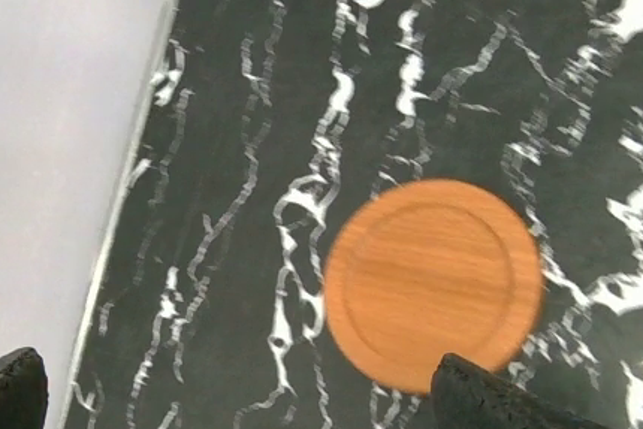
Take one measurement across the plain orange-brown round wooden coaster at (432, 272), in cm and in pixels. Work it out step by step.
Actual size ≈ 8.9 cm
Edge pixels: (328, 318), (536, 248)
Size in the image = sqrt((536 - 328)^2 + (318 - 248)^2) = 219 px
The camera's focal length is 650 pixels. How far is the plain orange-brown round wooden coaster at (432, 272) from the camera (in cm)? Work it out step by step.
Depth = focal length * actual size / size in the image = 650 * 8.9 / 219 = 26.4 cm
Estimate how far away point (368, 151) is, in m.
0.298
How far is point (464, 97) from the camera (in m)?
0.281
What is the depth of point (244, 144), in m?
0.332
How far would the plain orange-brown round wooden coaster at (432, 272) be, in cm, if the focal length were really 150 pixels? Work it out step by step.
Depth = focal length * actual size / size in the image = 150 * 8.9 / 219 = 6.1 cm
